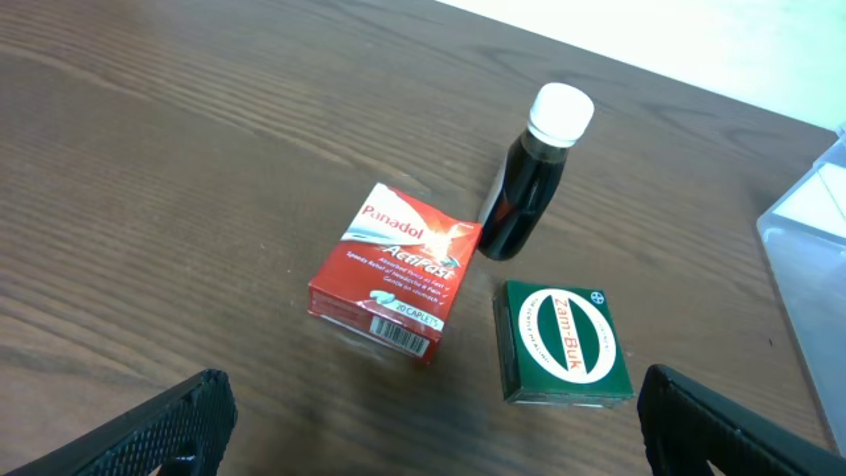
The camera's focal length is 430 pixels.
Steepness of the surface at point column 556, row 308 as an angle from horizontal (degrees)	1
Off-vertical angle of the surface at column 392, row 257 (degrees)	89
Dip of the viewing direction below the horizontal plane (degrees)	49
